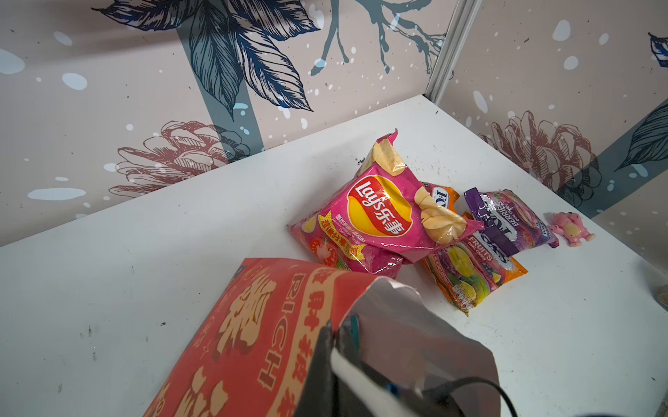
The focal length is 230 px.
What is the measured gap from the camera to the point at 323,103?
591 mm

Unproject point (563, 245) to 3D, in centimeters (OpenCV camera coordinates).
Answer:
(45.0, 7.6, 45.6)

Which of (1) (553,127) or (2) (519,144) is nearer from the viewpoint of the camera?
(1) (553,127)

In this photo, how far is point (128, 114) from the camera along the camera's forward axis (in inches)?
15.47

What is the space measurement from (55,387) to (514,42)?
3.255 ft

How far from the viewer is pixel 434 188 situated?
467mm

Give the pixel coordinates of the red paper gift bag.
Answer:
(260, 343)

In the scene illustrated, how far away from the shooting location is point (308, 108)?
57.7 centimetres

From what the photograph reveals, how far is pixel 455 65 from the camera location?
68.7cm

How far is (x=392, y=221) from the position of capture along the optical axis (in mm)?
343

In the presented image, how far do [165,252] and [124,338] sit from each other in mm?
125

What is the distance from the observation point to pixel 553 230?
0.469 m

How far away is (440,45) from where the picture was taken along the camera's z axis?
0.663 m

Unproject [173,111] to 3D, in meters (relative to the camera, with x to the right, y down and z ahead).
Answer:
(-0.289, -0.156, 0.426)

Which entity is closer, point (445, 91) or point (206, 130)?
point (206, 130)

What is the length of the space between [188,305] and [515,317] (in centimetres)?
51.7

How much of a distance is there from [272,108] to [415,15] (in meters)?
0.401

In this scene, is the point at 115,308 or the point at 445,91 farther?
the point at 445,91
